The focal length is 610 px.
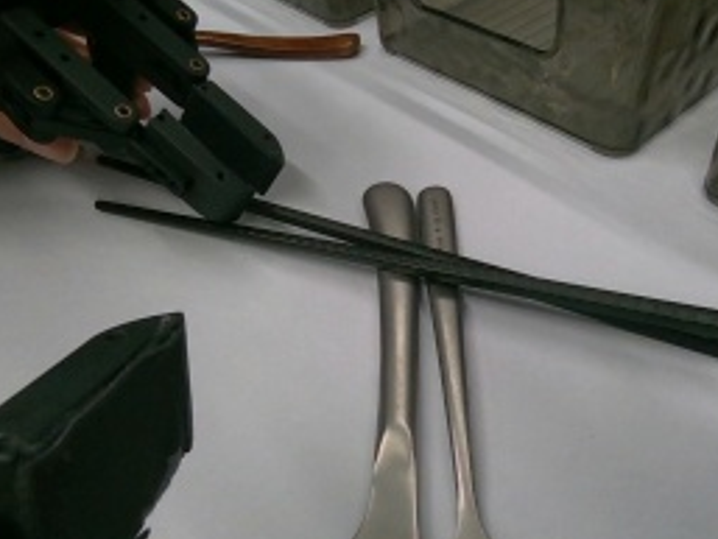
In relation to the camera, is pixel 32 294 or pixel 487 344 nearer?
pixel 487 344

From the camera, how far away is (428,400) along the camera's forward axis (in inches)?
6.70

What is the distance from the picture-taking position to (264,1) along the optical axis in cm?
37.9

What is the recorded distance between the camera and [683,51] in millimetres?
211

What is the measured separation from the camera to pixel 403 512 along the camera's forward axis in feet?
0.48

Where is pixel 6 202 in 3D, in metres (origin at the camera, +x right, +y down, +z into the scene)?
(-0.152, -0.029, 0.276)

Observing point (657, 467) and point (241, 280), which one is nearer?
point (657, 467)

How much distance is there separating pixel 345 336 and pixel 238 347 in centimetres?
3.4

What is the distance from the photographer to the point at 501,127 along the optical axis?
25.3cm

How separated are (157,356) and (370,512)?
0.10 m

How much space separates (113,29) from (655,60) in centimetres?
19.0

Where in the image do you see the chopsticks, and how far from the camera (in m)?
[484,275], 0.188 m

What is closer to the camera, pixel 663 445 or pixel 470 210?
pixel 663 445

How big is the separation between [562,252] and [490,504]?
90mm

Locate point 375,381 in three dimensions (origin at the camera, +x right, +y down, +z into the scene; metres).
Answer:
(0.005, 0.033, 0.179)

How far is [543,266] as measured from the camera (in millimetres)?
197

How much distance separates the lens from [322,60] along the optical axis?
31.8 cm

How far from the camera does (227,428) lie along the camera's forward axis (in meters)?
0.18
